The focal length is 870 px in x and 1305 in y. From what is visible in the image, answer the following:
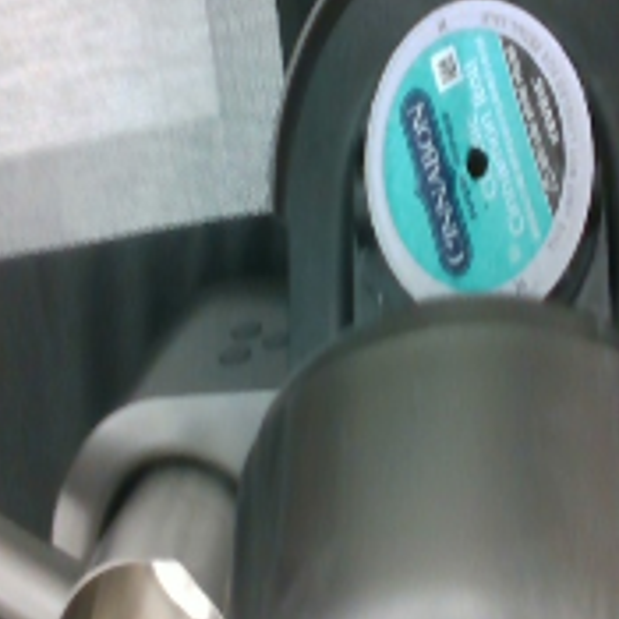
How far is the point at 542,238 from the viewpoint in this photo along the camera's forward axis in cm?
18.9

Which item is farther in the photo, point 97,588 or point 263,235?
point 263,235

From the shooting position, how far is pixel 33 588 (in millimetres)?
389

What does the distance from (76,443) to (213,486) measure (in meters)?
0.206

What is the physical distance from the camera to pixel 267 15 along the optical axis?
488 mm

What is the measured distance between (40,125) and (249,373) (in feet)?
0.672

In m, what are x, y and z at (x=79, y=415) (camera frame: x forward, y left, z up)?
(0.575, 0.150, -0.046)

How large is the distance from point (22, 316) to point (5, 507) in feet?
0.320

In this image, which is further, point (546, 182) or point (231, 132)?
point (231, 132)

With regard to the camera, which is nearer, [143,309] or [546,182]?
[546,182]

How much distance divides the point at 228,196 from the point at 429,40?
0.332 m

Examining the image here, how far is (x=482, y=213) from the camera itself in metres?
0.192

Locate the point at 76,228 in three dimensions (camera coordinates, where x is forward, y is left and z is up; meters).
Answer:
(0.545, 0.145, 0.034)

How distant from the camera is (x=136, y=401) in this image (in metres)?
0.409

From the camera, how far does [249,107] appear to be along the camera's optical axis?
1.651 ft

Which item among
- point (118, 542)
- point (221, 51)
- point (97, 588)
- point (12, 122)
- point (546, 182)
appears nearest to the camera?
point (546, 182)

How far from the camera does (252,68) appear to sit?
0.497 meters

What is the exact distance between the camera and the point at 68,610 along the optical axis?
390 millimetres

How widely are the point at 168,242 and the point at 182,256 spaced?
0.41 inches

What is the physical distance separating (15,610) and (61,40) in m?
0.233

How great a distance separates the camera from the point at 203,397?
401 millimetres

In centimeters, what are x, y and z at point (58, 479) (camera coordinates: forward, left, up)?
(59.0, 16.7, -7.5)

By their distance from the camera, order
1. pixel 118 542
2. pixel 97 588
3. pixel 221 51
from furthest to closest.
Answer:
pixel 221 51
pixel 97 588
pixel 118 542
